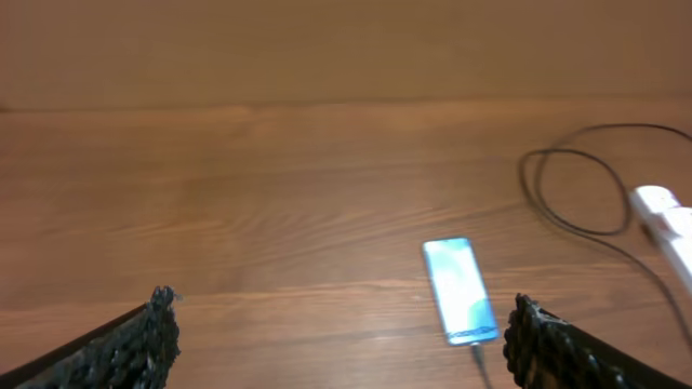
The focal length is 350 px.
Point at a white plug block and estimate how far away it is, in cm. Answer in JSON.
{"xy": [666, 216], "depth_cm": 57.0}
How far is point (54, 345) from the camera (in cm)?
46.6
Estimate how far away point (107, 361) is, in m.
0.070
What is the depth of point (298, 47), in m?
0.607
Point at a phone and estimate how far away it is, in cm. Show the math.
Position in the image: (465, 308)
Endpoints: (445, 239), (474, 341)
Apparent size = sqrt((474 - 445)^2 + (341 - 239)^2) = 106 px
Real size ≈ 15.6 cm
Distance = focal length * real size / apparent size = 350 * 15.6 / 106 = 51.5 cm
